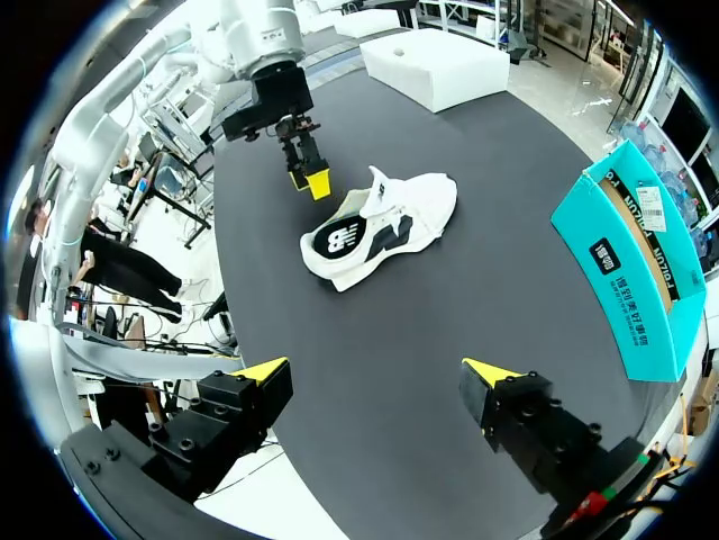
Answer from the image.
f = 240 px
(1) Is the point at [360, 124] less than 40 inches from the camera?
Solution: Yes.
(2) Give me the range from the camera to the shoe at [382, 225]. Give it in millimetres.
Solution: Maybe 342 millimetres.
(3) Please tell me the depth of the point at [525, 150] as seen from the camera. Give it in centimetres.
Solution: It's roughly 41.6 centimetres from the lens.
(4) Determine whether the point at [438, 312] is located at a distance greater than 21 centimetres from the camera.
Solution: Yes.
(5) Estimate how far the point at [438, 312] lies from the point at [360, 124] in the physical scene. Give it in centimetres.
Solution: That's roughly 51.7 centimetres.
